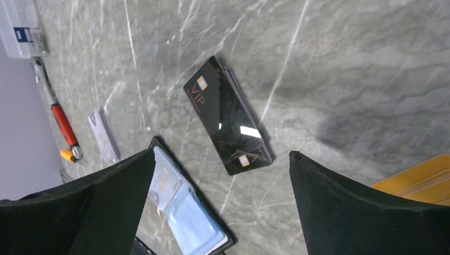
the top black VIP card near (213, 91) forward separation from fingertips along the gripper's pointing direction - 7.2 cm.
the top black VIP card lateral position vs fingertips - Left: 0.9 cm.
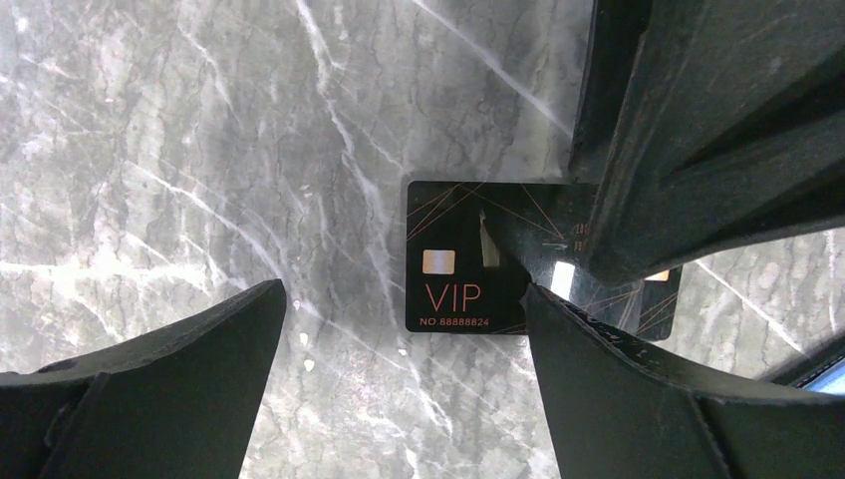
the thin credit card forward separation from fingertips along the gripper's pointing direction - 1.7 cm.
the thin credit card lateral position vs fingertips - Right: 3.3 cm.
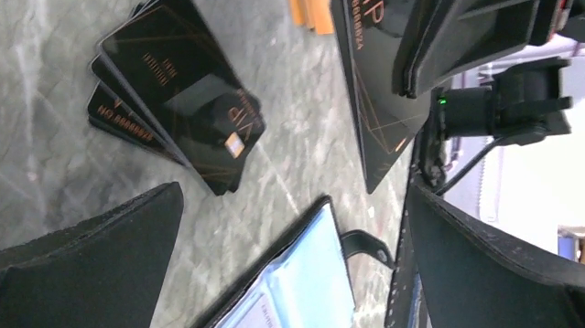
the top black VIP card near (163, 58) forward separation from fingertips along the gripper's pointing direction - 5.4 cm.
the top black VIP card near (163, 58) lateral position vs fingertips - Left: 5.6 cm.
